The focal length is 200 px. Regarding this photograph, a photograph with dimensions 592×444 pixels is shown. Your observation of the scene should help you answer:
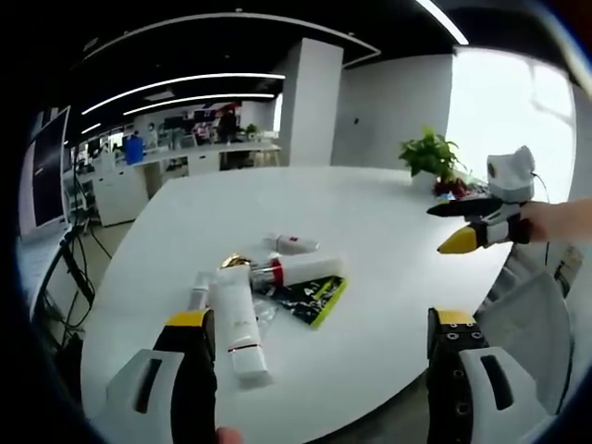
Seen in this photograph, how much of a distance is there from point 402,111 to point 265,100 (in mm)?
4367

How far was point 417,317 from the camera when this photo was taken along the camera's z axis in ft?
0.85

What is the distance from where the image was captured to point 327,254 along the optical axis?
339 millimetres

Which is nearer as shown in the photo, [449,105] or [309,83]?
[449,105]

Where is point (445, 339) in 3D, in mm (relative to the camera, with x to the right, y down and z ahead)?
(58, 50, 62)

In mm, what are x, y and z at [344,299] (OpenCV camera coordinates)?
(46, 113, 295)

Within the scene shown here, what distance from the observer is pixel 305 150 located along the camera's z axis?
276.9 cm

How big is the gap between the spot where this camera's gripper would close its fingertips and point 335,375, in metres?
0.14

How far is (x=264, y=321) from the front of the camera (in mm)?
243

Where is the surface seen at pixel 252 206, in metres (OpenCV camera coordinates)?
(-0.193, -0.066, 0.585)

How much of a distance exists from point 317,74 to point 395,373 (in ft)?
10.20

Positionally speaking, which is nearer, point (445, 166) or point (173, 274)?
point (173, 274)

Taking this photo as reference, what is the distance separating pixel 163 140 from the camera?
3589mm

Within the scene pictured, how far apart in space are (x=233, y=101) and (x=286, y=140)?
11.532 ft

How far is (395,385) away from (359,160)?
3.36m

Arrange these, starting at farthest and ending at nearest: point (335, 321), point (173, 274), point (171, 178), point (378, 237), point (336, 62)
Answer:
point (171, 178)
point (336, 62)
point (378, 237)
point (173, 274)
point (335, 321)

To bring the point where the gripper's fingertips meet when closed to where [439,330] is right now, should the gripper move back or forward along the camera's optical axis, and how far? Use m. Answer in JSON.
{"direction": "back", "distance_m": 0.054}

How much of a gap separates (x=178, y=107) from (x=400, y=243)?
6073mm

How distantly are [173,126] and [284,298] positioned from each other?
219.34 inches

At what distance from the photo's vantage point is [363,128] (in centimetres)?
289.9

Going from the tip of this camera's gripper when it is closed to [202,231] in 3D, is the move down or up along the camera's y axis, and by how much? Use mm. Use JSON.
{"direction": "up", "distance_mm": 41}

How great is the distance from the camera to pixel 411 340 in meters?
0.22

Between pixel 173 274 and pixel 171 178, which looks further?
pixel 171 178

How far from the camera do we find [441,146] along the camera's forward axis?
82.0 cm

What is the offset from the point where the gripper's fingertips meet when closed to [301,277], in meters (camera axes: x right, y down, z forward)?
(-0.020, 0.028, 0.181)

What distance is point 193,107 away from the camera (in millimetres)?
3871

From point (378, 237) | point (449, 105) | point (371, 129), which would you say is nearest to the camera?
point (378, 237)
